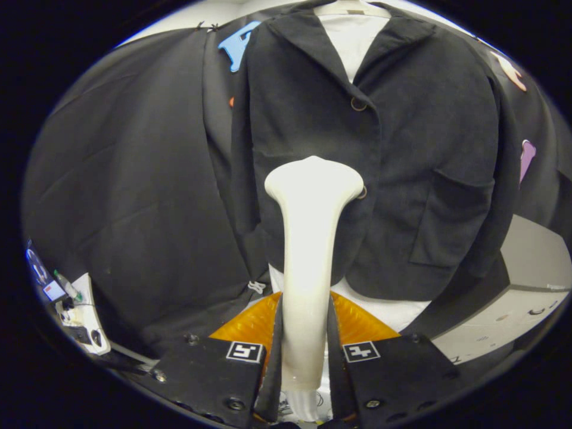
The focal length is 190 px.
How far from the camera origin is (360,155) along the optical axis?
0.210 metres

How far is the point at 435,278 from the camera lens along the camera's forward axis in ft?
0.682

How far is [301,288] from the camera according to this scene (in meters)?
0.115

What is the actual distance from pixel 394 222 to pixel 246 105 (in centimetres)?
33.0

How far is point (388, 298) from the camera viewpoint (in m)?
0.248

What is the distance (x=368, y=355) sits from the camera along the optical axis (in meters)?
0.053

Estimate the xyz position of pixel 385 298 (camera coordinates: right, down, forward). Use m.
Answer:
(0.157, 0.158, 0.252)

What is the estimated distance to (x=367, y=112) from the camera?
0.585ft

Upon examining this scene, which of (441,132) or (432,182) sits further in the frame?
(432,182)

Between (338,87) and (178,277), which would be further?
(178,277)

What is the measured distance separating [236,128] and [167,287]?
103.3 cm

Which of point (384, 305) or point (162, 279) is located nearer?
point (384, 305)

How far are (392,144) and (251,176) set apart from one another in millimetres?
259

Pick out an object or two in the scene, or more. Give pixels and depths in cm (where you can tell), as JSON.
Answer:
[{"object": "patch pocket", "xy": [448, 220], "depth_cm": 17.7}, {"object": "steamer", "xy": [310, 238], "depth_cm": 13.0}, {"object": "black cloth wall", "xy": [124, 179]}, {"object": "pale box", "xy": [517, 298]}, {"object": "white form", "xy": [351, 36]}, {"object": "jacket", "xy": [374, 155], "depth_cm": 20.2}]

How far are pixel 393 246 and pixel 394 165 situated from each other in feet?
0.416

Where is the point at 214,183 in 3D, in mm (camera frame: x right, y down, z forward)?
(-360, -175, 909)

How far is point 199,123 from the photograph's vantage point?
2.406 ft

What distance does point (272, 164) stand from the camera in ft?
0.940
